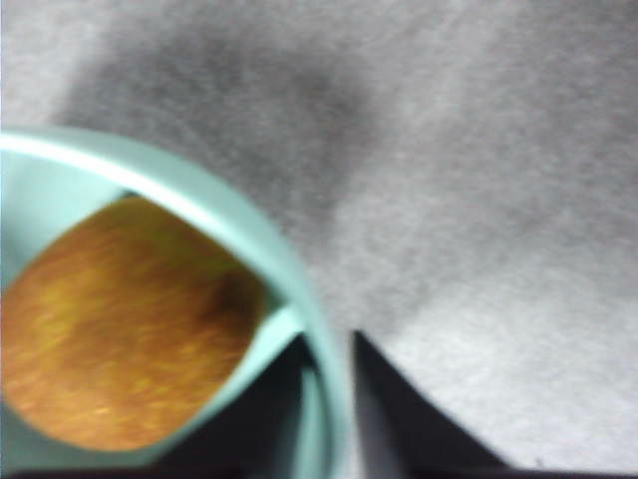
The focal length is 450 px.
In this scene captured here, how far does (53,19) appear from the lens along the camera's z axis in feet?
0.378

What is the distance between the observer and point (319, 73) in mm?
115

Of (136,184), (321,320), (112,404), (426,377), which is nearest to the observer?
(136,184)

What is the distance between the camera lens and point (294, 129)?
0.121 metres

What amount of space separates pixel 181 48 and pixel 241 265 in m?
0.058

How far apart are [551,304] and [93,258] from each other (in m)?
0.125

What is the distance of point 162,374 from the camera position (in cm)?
10.2

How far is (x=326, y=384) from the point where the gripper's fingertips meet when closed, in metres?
0.014

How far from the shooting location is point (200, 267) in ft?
0.346

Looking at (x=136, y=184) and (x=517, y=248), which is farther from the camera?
(x=517, y=248)

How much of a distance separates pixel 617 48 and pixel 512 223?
0.158 feet

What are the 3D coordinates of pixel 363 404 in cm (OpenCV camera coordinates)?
(0.8, 3.6, 9.8)

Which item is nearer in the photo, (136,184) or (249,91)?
(136,184)

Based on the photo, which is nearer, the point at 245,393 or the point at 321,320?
the point at 245,393

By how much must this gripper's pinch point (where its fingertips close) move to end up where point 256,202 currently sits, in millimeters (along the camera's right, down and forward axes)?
(-21, -40, 8)

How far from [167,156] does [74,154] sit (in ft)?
0.084

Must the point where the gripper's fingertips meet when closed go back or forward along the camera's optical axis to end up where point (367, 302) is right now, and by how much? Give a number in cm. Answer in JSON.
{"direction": "forward", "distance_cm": 1.8}

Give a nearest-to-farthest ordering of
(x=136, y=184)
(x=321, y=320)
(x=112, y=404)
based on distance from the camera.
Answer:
(x=136, y=184) < (x=112, y=404) < (x=321, y=320)

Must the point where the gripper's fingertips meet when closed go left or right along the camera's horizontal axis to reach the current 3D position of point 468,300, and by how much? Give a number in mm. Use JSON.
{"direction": "right", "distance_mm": 42}

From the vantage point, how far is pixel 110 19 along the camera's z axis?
11.4 cm

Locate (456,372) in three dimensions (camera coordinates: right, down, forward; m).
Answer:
(0.043, 0.044, 0.149)

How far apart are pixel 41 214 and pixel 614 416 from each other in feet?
0.617

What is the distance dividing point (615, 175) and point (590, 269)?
28mm

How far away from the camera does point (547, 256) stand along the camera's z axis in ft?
0.424

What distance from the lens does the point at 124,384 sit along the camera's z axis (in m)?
0.100

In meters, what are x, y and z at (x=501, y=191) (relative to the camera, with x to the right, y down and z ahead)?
(0.048, -0.013, 0.123)

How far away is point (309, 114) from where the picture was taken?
0.119m
